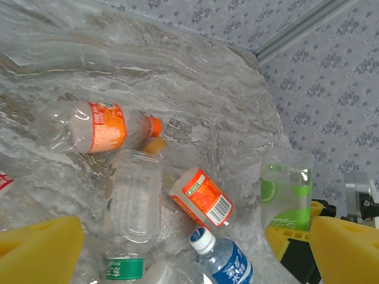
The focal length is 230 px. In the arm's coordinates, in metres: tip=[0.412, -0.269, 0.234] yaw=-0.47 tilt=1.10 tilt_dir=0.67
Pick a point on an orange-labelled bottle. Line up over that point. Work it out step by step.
Orange-labelled bottle: pixel (94, 127)
Spot straight below the gripper: (64, 252)
Offset right in the image ≈ -0.012 m (measured in the arm's xy plane; from this camera angle, the point appears right of the landing spot)
Offset up in the image ≈ 0.119 m
Image right, in the arm's axes = (cos(yaw), sin(yaw)) = (cos(-0.47), sin(-0.47)) = (0.892, -0.453)
Image up, in the arm's axes = (-sin(yaw), cos(yaw)) = (0.453, 0.892)
Move = offset right · image right + offset up · image up = -0.012 · (0.892, -0.453) + 0.119 · (0.453, 0.892) = (0.043, 0.112) m
New position = tip + move = (0.412, -0.269) + (0.043, 0.112) = (0.455, -0.157) m
Distance to move = √(0.043² + 0.112²) = 0.120 m
Lined up before moving (within 0.02 m)? 0.120 ≥ 0.02, so no
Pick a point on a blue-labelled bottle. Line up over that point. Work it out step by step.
Blue-labelled bottle: pixel (228, 266)
Spot straight below the gripper: (64, 252)
Offset right in the image ≈ 0.183 m
Offset up in the image ≈ -0.011 m
Image right, in the arm's axes = (cos(yaw), sin(yaw)) = (cos(-0.47), sin(-0.47)) = (0.892, -0.453)
Image up, in the arm's axes = (-sin(yaw), cos(yaw)) = (0.453, 0.892)
Move = offset right · image right + offset up · image up = 0.183 · (0.892, -0.453) + (-0.011) · (0.453, 0.892) = (0.158, -0.093) m
New position = tip + move = (0.412, -0.269) + (0.158, -0.093) = (0.570, -0.362) m
Distance to move = √(0.158² + (-0.093)²) = 0.183 m
Lined up before moving (within 0.02 m)? 0.183 ≥ 0.02, so no
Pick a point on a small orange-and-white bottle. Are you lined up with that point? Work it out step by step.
Small orange-and-white bottle: pixel (201, 198)
Spot straight below the gripper: (64, 252)
Offset right in the image ≈ 0.140 m
Offset up in the image ≈ 0.069 m
Image right, in the arm's axes = (cos(yaw), sin(yaw)) = (cos(-0.47), sin(-0.47)) = (0.892, -0.453)
Image up, in the arm's axes = (-sin(yaw), cos(yaw)) = (0.453, 0.892)
Move = offset right · image right + offset up · image up = 0.140 · (0.892, -0.453) + 0.069 · (0.453, 0.892) = (0.156, -0.002) m
New position = tip + move = (0.412, -0.269) + (0.156, -0.002) = (0.568, -0.271) m
Distance to move = √(0.156² + (-0.002)²) = 0.156 m
Lined up (within 0.02 m)? 0.156 ≥ 0.02, so no
